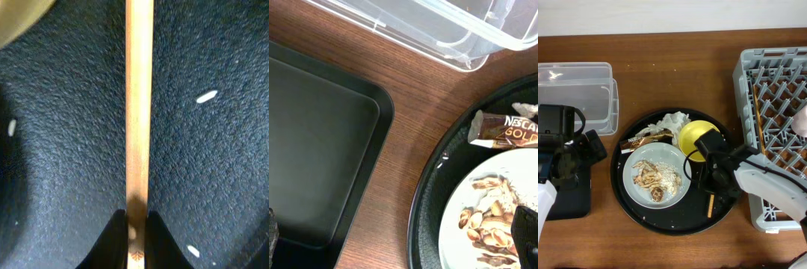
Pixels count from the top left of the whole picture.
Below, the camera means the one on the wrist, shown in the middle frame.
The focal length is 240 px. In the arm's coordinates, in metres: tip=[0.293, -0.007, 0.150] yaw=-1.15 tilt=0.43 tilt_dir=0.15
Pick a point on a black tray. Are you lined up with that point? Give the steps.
Black tray: pixel (269, 149)
Where the gripper would land: (377, 162)
Error right in the image ~ -0.107 m
Error up in the image ~ 0.011 m
Image right, in the arm's axes = (cos(yaw), sin(yaw)) = (cos(-1.15), sin(-1.15)) = (0.408, -0.913)
Image up, in the arm's axes = (-sin(yaw), cos(yaw)) = (0.913, 0.408)
Move = error right * image right + error up * image up = -0.107 * (0.408, -0.913) + 0.011 * (0.913, 0.408) = (-0.034, 0.102) m
Target = tip + move = (0.293, -0.007) + (-0.034, 0.102) = (0.259, 0.095) m
Length of the move = sqrt((-0.034)**2 + 0.102**2) = 0.108 m
Lined up (within 0.02 m)? 0.108 >= 0.02, so no
